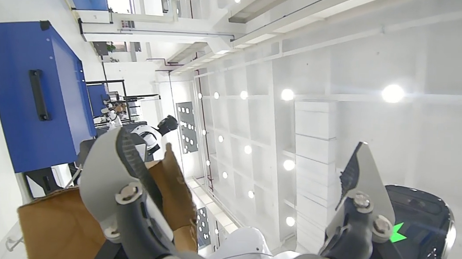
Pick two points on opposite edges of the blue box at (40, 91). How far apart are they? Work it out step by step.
True span ~ 39.3 cm
Endpoints: (26, 22), (56, 164)
Apparent span = sqrt((56 - 26)**2 + (164 - 22)**2) = 145 px
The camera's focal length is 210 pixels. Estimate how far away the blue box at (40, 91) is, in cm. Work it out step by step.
Depth = focal length * true span / apparent span = 210 * 39.3 / 145 = 56.9 cm
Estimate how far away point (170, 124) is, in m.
2.418
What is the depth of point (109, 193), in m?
0.078
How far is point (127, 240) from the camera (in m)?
0.067
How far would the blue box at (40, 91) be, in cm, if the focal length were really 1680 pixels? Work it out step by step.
Depth = focal length * true span / apparent span = 1680 * 39.3 / 145 = 455.3 cm
